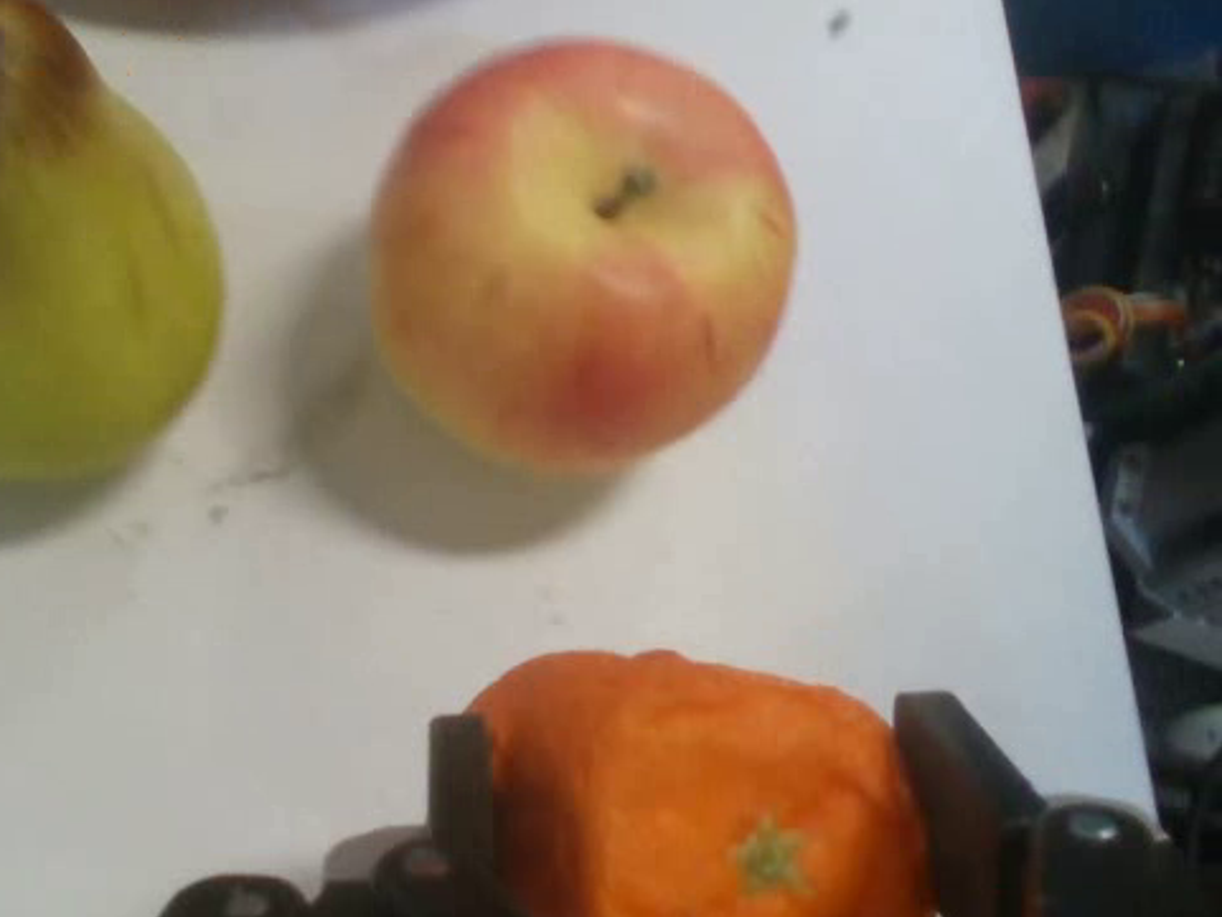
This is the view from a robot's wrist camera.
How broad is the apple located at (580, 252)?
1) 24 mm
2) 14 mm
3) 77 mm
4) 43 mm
3
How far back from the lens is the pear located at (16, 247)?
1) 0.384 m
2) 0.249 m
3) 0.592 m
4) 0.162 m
2
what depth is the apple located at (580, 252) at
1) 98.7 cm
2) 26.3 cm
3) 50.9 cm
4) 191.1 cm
2
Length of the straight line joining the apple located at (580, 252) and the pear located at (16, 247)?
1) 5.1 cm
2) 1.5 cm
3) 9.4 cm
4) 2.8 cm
3
